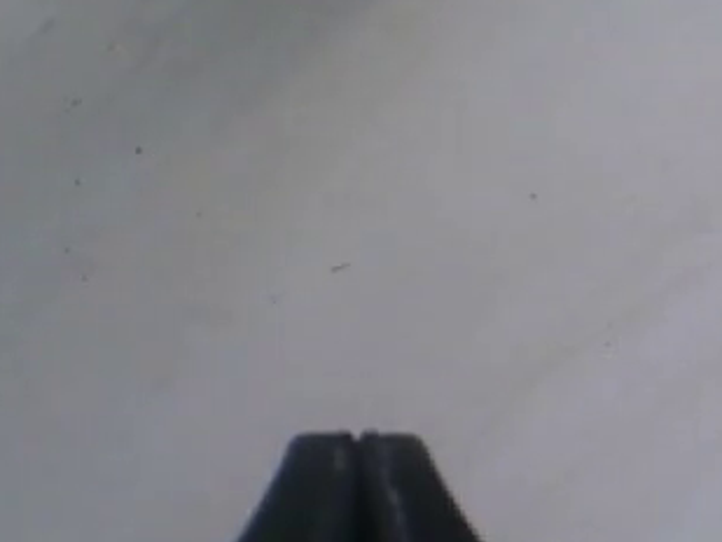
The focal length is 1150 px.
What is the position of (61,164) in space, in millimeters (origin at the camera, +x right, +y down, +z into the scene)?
(-67, -24, 258)

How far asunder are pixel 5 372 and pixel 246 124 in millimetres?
83

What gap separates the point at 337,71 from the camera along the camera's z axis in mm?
254

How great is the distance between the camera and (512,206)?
0.870ft

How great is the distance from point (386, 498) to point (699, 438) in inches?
7.96

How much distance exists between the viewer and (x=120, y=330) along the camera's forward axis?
0.27m

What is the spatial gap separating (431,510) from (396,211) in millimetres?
168

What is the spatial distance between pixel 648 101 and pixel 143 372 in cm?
13.3

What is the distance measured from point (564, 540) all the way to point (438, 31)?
0.13m

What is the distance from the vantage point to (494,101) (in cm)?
25.7

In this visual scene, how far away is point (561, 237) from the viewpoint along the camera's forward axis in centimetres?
26.8

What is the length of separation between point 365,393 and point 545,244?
5.6cm

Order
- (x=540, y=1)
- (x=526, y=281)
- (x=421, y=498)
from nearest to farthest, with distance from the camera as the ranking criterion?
(x=421, y=498) → (x=540, y=1) → (x=526, y=281)

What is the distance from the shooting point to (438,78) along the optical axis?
0.26 m

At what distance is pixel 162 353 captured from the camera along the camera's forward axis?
0.896ft

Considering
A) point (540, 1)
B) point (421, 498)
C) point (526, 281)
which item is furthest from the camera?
point (526, 281)

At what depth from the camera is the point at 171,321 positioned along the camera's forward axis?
0.888 feet

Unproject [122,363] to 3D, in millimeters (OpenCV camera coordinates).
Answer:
(-56, 22, 273)

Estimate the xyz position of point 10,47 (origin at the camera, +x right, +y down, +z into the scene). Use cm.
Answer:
(-7.6, -4.9, 24.9)

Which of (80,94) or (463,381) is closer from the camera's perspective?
(80,94)

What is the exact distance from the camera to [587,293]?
273 millimetres

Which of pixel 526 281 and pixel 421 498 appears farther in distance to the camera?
pixel 526 281

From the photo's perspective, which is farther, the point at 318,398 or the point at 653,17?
the point at 318,398
